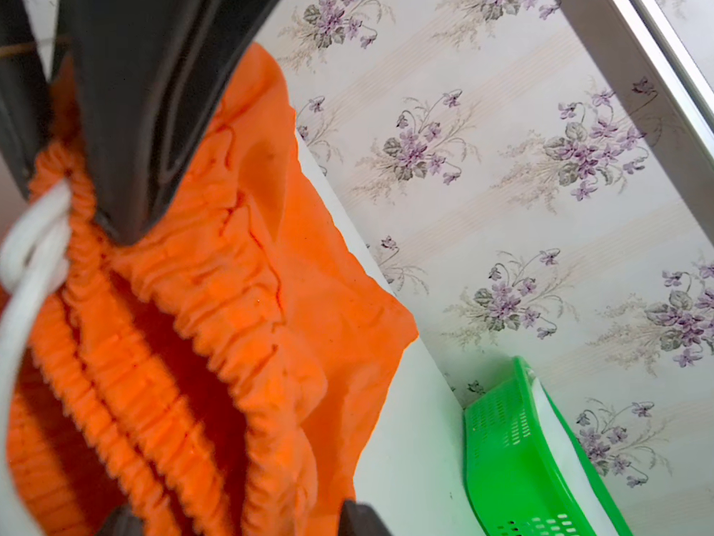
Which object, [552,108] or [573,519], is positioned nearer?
[573,519]

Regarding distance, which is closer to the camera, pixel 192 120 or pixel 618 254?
pixel 192 120

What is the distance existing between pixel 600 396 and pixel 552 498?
25.8 centimetres

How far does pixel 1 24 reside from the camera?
0.054 m

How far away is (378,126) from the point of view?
0.694 meters

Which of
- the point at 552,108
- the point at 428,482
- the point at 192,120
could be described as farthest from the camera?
the point at 552,108

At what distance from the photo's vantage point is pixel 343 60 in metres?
0.679

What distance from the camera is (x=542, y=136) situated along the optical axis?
683mm

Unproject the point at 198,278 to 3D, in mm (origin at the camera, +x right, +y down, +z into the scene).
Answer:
(-30, 2, 86)

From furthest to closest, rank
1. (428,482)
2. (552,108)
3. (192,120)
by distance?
(552,108), (428,482), (192,120)

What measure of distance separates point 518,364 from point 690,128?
308mm

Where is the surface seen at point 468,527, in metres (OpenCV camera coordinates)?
(0.104, 0.249, 0.548)

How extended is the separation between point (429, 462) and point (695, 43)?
53.7 centimetres

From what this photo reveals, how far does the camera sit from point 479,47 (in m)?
0.665

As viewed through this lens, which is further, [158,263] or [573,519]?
[573,519]

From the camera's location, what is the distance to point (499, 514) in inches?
21.86

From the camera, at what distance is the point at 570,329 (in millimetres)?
728

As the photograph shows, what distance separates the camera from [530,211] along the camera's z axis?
2.303 ft

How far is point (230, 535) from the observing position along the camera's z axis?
0.083 meters

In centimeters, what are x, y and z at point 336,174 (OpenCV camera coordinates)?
(-3.6, -12.7, 71.4)

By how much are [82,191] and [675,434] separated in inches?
32.51

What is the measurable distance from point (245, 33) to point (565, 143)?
2.209ft

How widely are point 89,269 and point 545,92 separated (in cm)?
68.2
